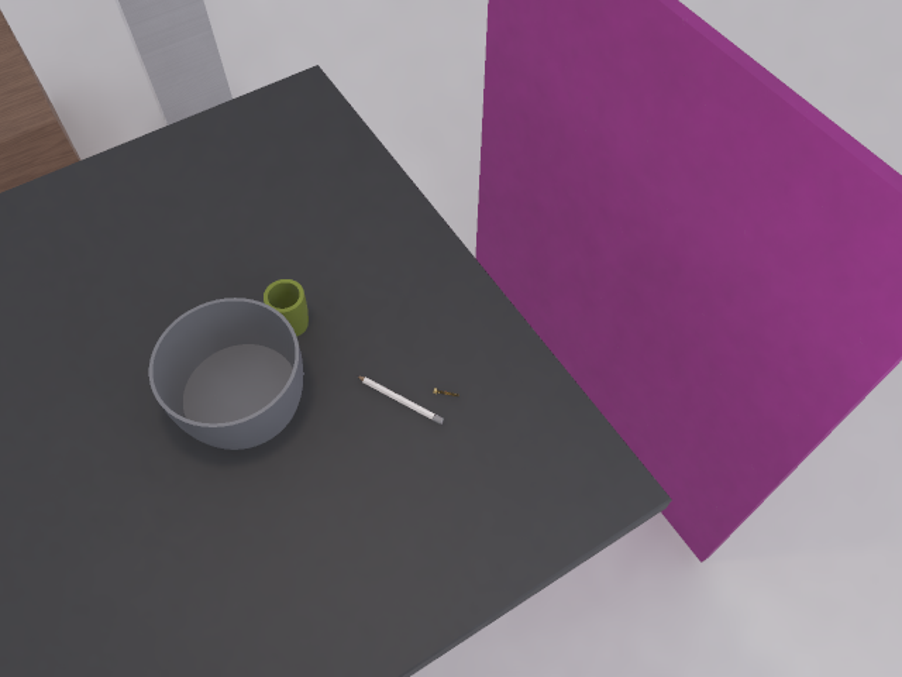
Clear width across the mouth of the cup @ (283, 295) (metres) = 0.037
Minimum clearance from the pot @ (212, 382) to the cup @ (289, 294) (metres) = 0.009
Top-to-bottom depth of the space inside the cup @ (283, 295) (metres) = 0.054
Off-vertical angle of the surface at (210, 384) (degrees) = 90
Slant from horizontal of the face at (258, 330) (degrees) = 80
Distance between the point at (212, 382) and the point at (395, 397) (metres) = 0.213
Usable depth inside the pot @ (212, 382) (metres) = 0.077
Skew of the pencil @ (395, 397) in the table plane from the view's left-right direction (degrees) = 30
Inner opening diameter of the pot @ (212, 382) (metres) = 0.151
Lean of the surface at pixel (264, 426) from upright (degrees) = 5
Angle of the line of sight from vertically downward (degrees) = 32
